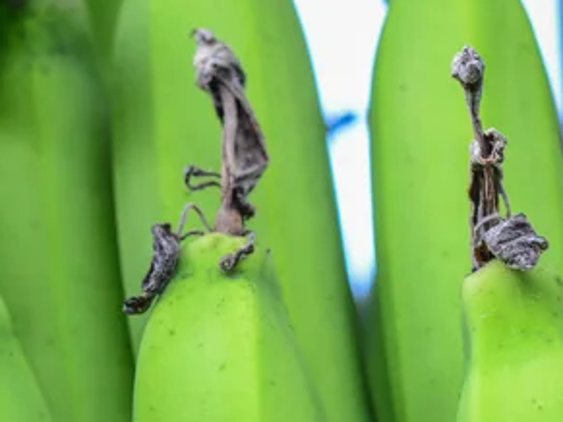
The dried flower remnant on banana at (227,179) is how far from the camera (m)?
0.40 m
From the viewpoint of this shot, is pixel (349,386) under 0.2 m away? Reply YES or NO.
NO
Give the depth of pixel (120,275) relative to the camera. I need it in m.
0.45 m
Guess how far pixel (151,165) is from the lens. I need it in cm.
44 cm
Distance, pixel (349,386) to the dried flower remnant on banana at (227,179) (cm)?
6 cm
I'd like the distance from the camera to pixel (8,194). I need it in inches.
18 in
